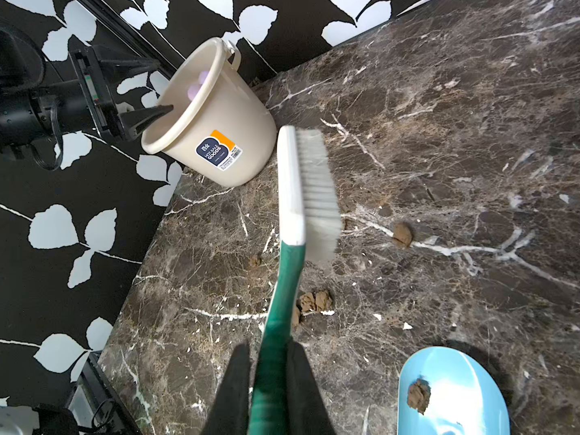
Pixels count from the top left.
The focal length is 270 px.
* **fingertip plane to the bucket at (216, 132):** 0.37 m
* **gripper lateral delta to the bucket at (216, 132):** Left: 0.08 m
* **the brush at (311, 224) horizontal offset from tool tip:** Right: 0.02 m
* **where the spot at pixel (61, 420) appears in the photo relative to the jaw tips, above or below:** Below
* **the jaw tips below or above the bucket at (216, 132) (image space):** Below
